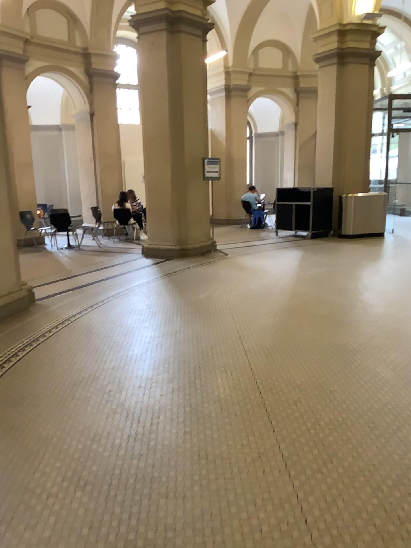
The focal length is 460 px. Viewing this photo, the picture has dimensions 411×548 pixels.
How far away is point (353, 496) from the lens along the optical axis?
6.81 feet

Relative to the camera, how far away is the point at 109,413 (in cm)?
287

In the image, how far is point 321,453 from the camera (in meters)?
2.40

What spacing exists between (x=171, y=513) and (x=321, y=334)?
2.57 m

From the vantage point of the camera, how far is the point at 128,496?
83.1 inches

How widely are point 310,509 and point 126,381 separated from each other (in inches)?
66.7

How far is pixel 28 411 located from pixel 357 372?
231cm

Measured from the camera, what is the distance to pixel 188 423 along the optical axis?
8.91 ft

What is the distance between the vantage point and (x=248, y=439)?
2.55 meters

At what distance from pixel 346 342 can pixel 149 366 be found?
67.8 inches

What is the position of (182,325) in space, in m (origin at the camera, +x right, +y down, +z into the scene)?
(-0.24, 0.53, 4.56)

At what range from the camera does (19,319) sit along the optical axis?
486cm

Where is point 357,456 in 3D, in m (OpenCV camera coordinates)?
(0.79, 0.96, 2.38)

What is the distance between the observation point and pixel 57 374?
11.3ft

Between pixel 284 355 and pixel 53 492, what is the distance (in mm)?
2113

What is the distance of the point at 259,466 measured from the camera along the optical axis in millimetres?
2309

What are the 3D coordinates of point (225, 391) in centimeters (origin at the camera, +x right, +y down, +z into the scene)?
(13, 81, 312)
